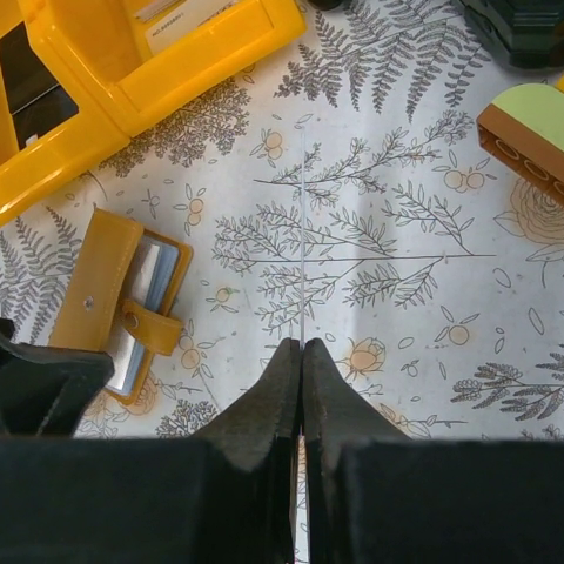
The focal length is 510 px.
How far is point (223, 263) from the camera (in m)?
0.296
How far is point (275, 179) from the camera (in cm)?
29.0
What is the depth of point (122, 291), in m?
0.280
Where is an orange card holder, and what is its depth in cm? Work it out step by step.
Position in the image: (98, 311)
Endpoints: (67, 290), (181, 330)
Apparent size = √((181 - 67)² + (330 - 290)²) = 121 px
Physical size ≈ 6.9 cm
Depth = focal length × physical size / apparent size = 510 × 6.9 / 121 = 29.1 cm
